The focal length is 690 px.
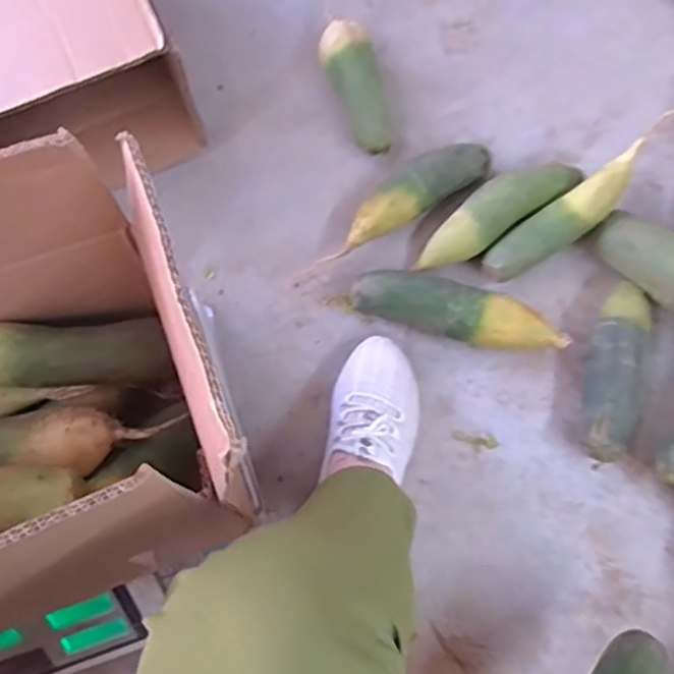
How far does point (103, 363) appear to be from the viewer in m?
0.530

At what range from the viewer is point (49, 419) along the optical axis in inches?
19.68

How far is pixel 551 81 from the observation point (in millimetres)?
886

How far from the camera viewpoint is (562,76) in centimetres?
88.7

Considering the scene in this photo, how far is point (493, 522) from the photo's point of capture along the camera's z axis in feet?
2.312

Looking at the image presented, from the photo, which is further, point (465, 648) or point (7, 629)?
point (465, 648)

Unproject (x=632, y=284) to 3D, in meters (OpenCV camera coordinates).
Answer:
(0.321, -0.057, 0.750)

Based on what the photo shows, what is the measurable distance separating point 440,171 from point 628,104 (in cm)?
29.8

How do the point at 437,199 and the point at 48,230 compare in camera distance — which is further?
the point at 437,199

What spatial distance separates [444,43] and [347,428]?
0.551 meters

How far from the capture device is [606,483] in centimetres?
72.3

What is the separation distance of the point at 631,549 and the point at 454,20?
0.689m

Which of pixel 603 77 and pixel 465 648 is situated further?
pixel 603 77

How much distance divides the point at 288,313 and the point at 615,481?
395 millimetres

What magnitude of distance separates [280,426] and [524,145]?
0.458 meters

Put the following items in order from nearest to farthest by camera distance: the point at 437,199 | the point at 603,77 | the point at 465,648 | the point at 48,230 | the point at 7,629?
the point at 48,230, the point at 7,629, the point at 465,648, the point at 437,199, the point at 603,77

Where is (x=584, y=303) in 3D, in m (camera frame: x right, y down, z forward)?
(0.284, -0.038, 0.793)

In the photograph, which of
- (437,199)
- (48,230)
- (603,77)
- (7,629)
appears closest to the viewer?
(48,230)

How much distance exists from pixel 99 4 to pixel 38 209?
13.70 inches

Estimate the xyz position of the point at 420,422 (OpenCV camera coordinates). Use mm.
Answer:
(90, 91, 742)

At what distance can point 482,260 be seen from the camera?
786 mm

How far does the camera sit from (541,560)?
2.270 feet

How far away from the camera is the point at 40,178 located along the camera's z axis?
16.00 inches
